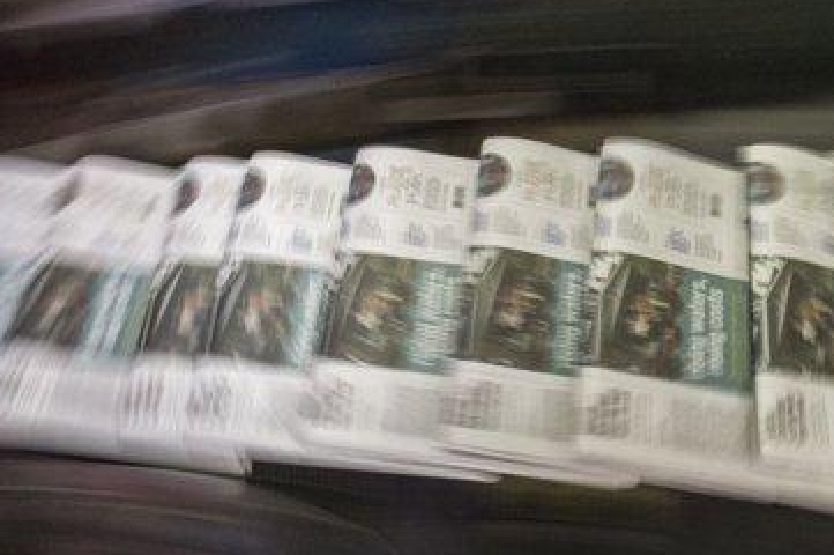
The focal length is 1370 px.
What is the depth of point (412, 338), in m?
1.321
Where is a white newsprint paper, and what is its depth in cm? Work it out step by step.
Position in the image: (805, 338)
Endpoints: (777, 144), (832, 509)
Size in pixels = sqrt((832 - 777)**2 + (509 - 144)**2) = 369 px
Real size ~ 35.0 cm
Depth = focal length * real size / size in pixels = 1370 * 35.0 / 369 = 129.9 cm
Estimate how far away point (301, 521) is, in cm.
128.4
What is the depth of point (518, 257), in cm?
134.0
